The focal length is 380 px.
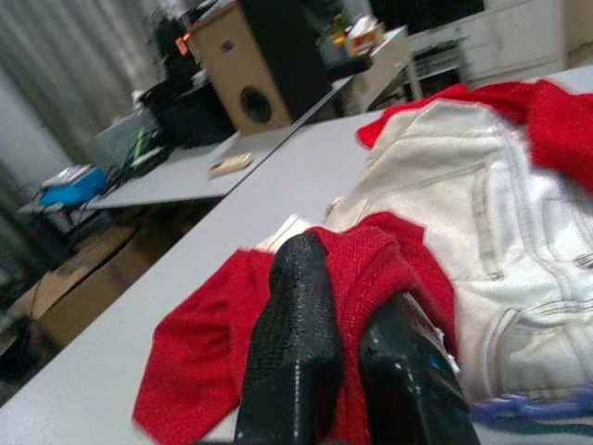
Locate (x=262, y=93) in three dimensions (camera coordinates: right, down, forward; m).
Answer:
(-0.093, -0.349, 1.012)

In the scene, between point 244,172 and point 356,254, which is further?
point 244,172

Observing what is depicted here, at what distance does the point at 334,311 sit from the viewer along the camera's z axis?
0.062 m

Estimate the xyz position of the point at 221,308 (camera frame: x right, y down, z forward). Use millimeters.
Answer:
(-79, 90, 396)

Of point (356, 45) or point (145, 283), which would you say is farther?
point (356, 45)

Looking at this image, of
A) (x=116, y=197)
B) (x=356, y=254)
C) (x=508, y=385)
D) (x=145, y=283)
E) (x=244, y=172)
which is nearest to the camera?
(x=356, y=254)

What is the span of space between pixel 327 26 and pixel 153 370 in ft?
3.957

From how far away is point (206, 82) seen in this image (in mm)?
1134

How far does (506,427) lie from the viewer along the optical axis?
234 millimetres

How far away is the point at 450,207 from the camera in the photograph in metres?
0.394

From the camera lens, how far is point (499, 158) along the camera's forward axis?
1.291 ft

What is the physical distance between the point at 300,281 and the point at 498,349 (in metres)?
0.241

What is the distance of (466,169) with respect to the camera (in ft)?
1.336

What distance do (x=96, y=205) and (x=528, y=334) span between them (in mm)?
1253

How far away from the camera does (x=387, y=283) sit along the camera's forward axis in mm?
65

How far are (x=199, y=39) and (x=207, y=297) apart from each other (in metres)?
0.837

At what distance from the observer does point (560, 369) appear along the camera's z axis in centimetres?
22.7

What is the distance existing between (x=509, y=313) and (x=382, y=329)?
0.258 meters

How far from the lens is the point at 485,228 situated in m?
0.361

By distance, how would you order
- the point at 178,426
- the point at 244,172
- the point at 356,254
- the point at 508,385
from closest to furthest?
the point at 356,254, the point at 508,385, the point at 178,426, the point at 244,172

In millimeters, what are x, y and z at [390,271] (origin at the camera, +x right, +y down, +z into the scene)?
(17, 9, 68)

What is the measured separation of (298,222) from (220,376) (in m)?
0.249
